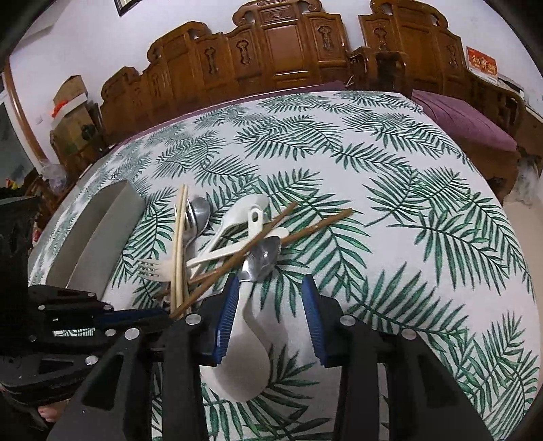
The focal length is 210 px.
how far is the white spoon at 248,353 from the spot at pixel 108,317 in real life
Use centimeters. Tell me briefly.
roughly 10.1 cm
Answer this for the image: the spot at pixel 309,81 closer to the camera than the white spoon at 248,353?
Nope
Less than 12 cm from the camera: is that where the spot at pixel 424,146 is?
Nope
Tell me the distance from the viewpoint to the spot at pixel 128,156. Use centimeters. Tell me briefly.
Roughly 55.8 cm from the viewpoint.
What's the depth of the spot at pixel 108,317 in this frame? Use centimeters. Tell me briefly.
Close to 10.2 cm.
